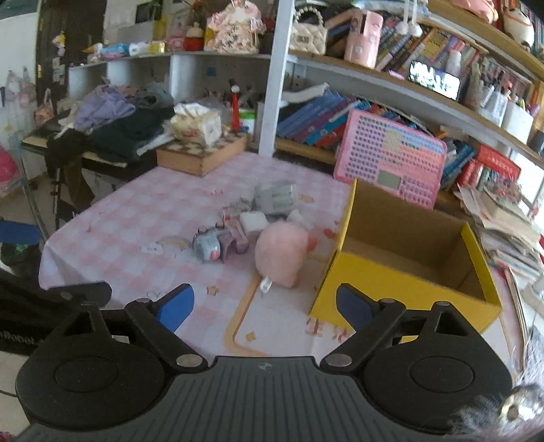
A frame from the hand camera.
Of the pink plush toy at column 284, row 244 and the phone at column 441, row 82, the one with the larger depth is the phone.
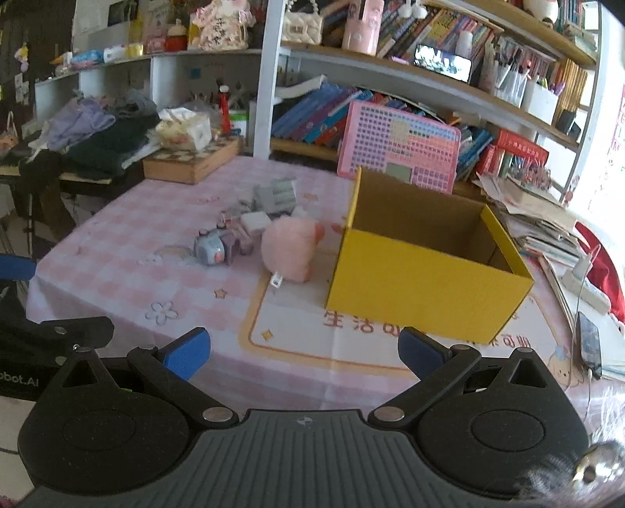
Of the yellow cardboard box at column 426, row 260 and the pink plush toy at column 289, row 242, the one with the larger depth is the pink plush toy.
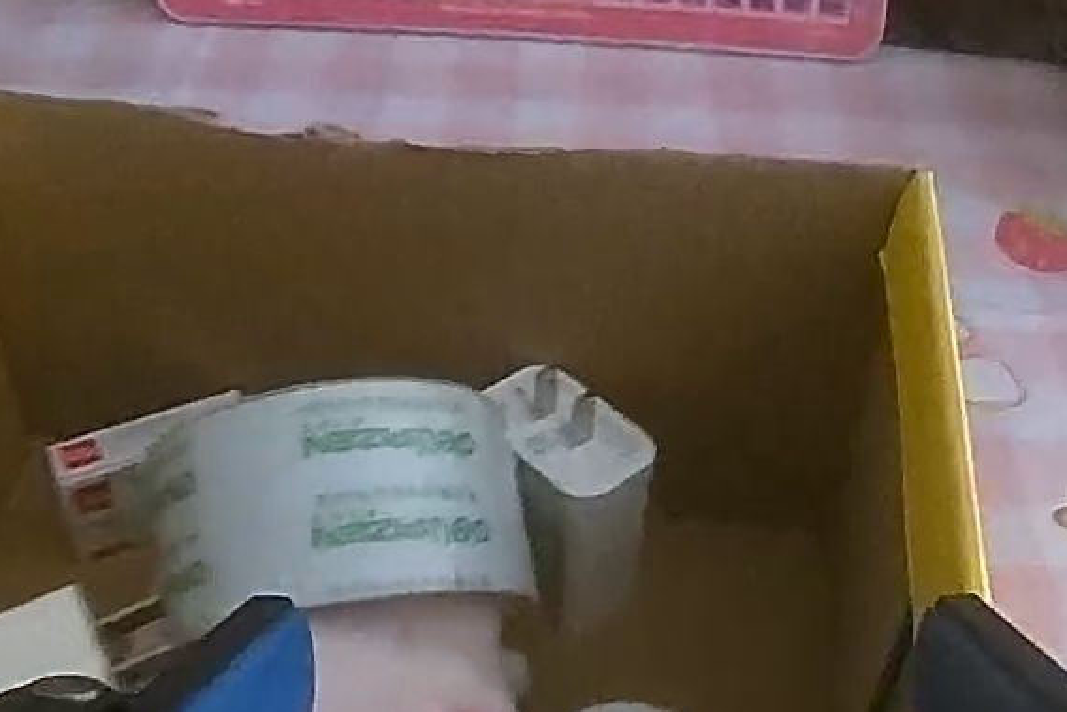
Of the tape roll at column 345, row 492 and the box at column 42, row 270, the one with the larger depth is the box.
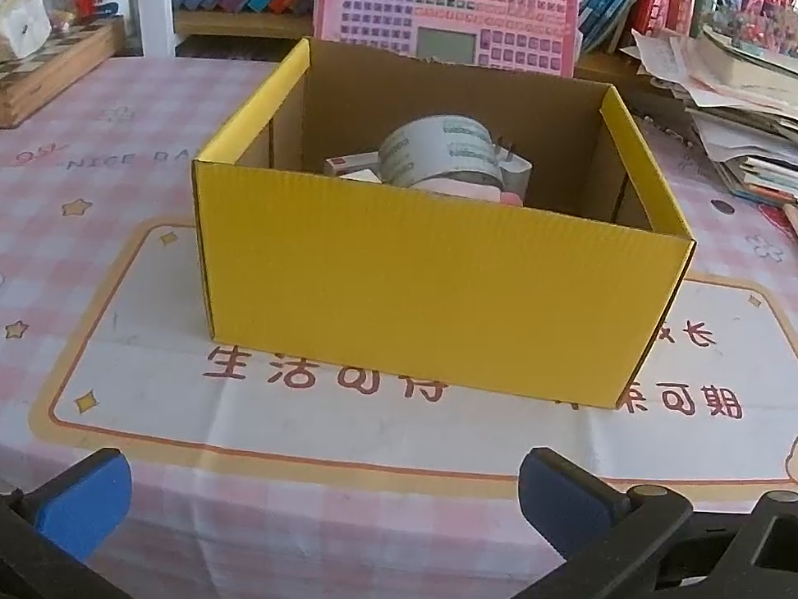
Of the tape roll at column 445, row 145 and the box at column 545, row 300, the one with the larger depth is the tape roll.
